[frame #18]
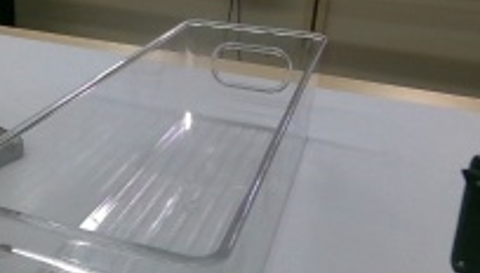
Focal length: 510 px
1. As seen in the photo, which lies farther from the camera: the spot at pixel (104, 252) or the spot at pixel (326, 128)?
The spot at pixel (326, 128).
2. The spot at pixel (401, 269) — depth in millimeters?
~256 millimetres.
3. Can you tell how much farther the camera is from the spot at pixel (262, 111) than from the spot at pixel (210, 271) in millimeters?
~241 millimetres.
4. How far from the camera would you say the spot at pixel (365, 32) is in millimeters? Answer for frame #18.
~1516 millimetres.
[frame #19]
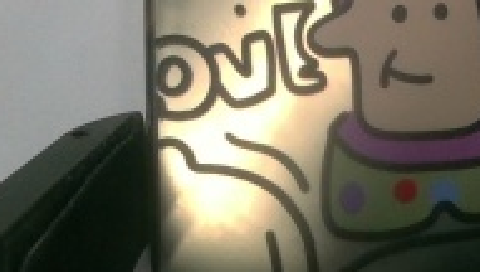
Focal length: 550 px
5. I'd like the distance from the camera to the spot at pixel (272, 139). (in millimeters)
~88 millimetres.
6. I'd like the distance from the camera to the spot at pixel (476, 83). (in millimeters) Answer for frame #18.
~1511 millimetres.
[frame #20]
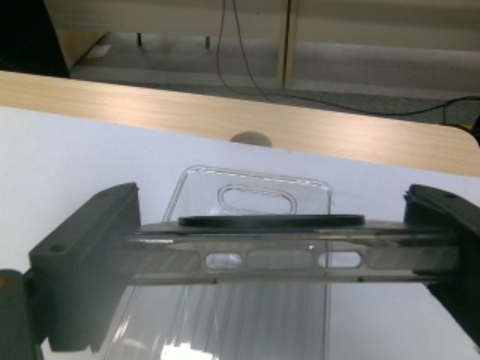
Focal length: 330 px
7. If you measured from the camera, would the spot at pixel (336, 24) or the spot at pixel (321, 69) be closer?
The spot at pixel (336, 24).
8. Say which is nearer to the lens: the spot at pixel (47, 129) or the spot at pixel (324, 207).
The spot at pixel (324, 207).
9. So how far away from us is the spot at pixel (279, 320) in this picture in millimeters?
~224 millimetres.
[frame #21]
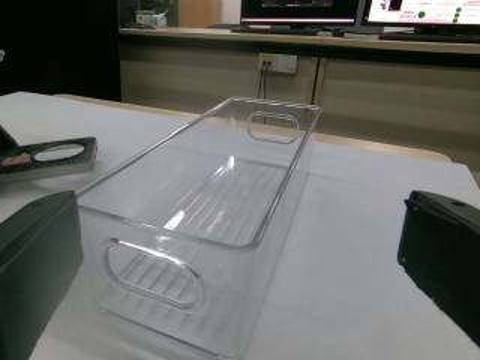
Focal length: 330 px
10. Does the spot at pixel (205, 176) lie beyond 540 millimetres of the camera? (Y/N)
N.
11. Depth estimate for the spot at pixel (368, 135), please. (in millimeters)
~1507 millimetres.
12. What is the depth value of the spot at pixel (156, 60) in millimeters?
~1636 millimetres.
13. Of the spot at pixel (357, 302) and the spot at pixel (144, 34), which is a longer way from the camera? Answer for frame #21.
The spot at pixel (144, 34).
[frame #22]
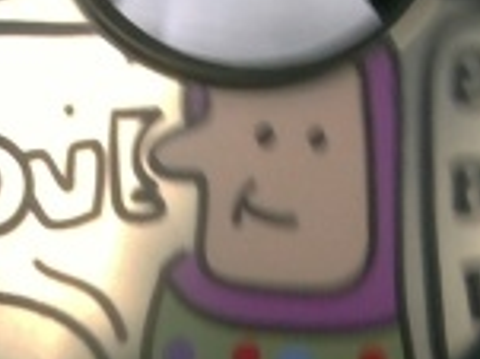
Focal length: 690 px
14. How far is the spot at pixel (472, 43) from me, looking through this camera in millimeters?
~91 millimetres.
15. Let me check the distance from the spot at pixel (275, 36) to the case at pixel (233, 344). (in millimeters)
~322 millimetres.
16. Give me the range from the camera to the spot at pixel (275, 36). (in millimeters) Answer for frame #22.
~386 millimetres.
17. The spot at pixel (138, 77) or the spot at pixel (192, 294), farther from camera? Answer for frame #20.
The spot at pixel (138, 77).
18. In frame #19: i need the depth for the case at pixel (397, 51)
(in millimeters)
~85 millimetres.
